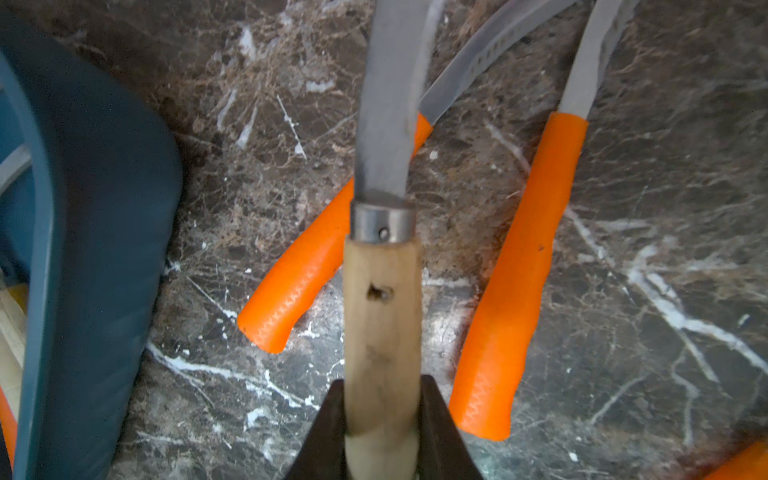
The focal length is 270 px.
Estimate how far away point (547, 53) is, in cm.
11.6
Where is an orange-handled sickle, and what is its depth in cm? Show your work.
Location: (492, 362)
Opposite edges: (475, 434), (557, 112)
Span in pixels = √((557 − 475)² + (434 − 112)²) = 332 px
True span ≈ 14.2 cm
Depth = focal length × true span ÷ span in pixels = 270 × 14.2 ÷ 332 = 11.5 cm
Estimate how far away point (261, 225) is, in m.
0.16
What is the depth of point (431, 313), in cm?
14.9
